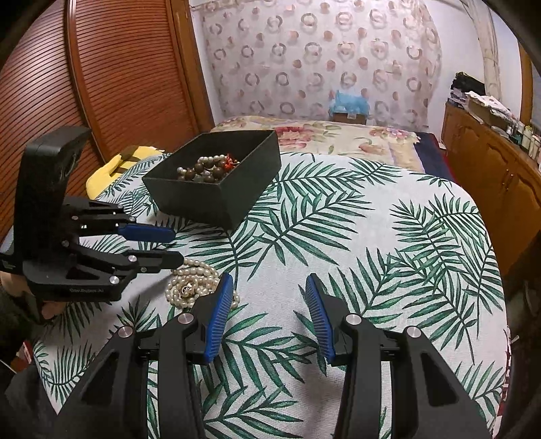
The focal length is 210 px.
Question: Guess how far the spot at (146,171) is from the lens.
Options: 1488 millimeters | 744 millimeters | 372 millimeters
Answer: 372 millimeters

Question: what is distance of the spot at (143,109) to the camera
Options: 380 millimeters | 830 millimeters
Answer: 830 millimeters

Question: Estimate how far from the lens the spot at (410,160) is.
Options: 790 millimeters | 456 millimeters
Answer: 790 millimeters

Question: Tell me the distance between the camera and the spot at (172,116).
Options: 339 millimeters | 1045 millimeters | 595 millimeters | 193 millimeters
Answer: 1045 millimeters

